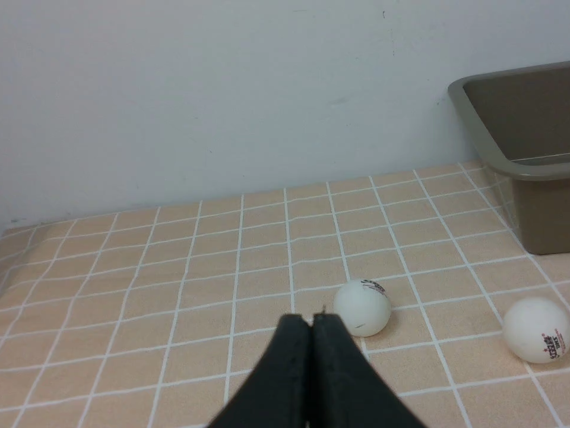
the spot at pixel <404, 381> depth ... 32.4 cm
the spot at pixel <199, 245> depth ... 50.7 cm
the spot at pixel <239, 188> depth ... 60.0 cm
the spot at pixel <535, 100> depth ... 52.6 cm
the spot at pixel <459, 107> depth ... 46.2 cm
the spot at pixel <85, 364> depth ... 38.7 cm
